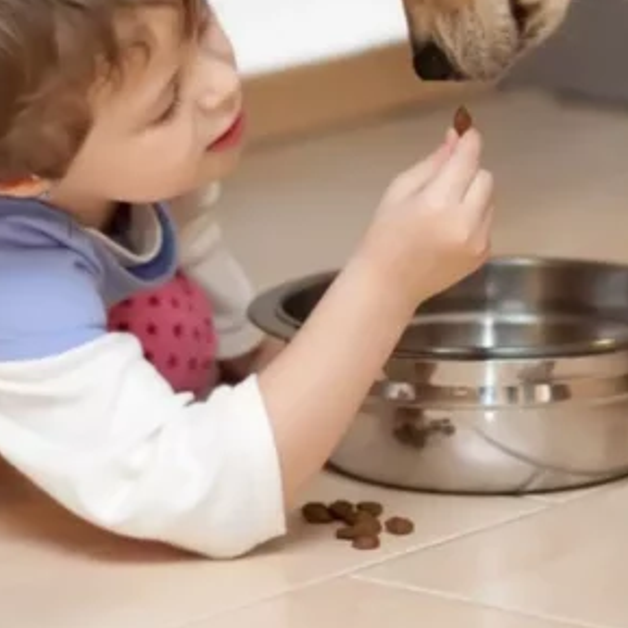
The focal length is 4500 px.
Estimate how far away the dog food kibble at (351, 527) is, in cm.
395.9
